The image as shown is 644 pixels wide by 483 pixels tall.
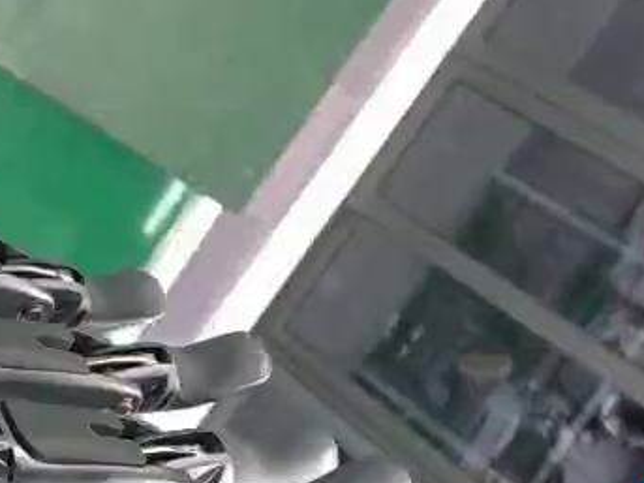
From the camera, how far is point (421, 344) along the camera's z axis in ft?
8.71

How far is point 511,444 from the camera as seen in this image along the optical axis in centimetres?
254.0

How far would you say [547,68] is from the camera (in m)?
2.69

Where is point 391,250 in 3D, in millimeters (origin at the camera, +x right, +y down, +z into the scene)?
(219, 26, 2704)

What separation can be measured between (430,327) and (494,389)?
0.26 meters

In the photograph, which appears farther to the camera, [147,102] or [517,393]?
[517,393]

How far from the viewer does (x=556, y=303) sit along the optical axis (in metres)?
2.57

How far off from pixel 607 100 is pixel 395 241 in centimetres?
79.2

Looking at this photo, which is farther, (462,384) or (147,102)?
(462,384)

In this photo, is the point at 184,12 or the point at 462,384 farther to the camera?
the point at 462,384

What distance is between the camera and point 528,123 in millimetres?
2676

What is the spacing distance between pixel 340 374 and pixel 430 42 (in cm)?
109.3

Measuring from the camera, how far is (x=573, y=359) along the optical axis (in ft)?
8.25

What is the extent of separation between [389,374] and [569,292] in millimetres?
605

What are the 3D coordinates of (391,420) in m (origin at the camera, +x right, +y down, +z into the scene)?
(0.207, 0.549, 2.617)

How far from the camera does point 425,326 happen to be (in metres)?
2.66

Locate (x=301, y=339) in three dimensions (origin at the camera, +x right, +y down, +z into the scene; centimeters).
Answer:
(-7.5, 31.8, 272.8)

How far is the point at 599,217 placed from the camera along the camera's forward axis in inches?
101.45

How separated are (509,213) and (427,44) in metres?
0.59

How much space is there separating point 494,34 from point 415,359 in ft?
3.63

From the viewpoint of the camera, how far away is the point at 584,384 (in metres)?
2.51
